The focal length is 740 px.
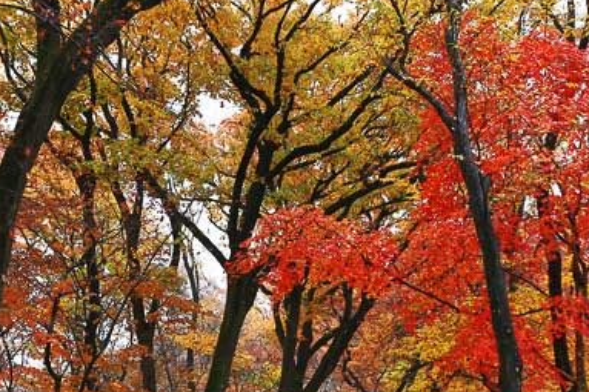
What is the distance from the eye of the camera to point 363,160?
19.5m

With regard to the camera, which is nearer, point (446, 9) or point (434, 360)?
point (446, 9)

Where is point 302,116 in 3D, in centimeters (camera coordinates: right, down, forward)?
(13, -192, 1854)

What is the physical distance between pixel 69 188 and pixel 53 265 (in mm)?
5968

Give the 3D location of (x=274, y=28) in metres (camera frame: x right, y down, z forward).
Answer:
(-0.54, -3.99, 18.30)

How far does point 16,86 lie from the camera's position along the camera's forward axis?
590 inches

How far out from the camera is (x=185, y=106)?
1976cm

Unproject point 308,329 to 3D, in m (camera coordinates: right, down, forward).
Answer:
(0.40, 4.31, 23.89)

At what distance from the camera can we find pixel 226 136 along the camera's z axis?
2473 cm

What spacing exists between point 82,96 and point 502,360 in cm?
1128

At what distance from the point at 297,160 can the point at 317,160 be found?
2.06 ft

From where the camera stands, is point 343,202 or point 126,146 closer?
point 126,146

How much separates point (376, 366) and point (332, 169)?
739 inches

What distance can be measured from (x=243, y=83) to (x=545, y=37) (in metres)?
6.70

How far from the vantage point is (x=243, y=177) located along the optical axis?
60.3 feet

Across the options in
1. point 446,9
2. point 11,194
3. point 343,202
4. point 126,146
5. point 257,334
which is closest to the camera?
point 11,194

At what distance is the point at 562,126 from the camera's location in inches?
508

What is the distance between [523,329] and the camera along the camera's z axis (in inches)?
539

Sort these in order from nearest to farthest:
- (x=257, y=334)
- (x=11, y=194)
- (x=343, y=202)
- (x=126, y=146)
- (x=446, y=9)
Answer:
(x=11, y=194) → (x=446, y=9) → (x=126, y=146) → (x=343, y=202) → (x=257, y=334)

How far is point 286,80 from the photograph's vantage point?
1806 cm

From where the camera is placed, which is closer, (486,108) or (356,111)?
(486,108)

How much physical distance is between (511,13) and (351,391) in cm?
3740

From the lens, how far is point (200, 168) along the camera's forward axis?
1747 cm
